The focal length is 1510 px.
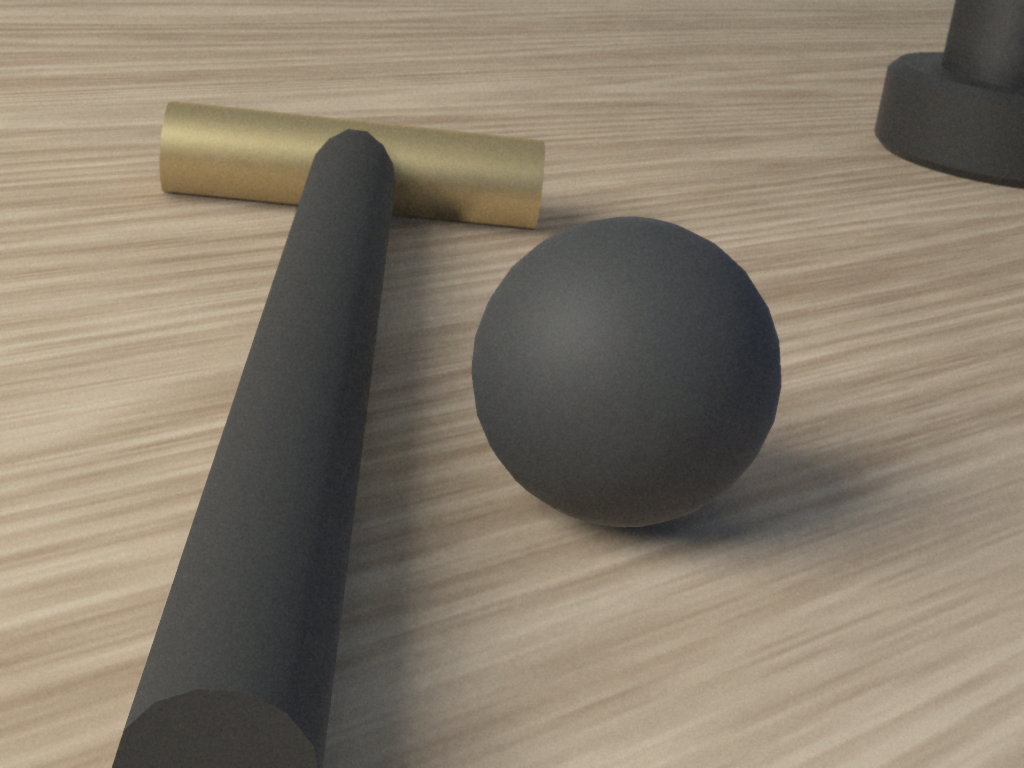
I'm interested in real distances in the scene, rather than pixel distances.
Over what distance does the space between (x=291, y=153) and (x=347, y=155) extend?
2.9 cm

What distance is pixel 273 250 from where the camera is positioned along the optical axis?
1.342 feet

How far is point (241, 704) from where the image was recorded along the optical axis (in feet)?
0.585

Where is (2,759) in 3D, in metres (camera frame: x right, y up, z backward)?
(-0.068, -0.050, -0.201)

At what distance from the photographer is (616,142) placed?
1.887 ft

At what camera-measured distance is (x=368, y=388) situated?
294mm

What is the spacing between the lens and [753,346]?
10.22 inches

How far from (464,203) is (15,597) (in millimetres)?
230

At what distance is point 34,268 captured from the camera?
0.375 metres

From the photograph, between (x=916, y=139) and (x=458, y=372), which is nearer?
(x=458, y=372)

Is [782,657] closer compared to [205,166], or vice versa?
[782,657]

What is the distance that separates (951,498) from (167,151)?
0.241 metres

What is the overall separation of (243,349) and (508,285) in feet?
0.315

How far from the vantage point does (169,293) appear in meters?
0.370

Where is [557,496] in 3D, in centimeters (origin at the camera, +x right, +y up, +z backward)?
(0.8, -2.0, -26.6)

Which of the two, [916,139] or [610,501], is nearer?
[610,501]

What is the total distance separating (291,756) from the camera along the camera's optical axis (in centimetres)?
18.2
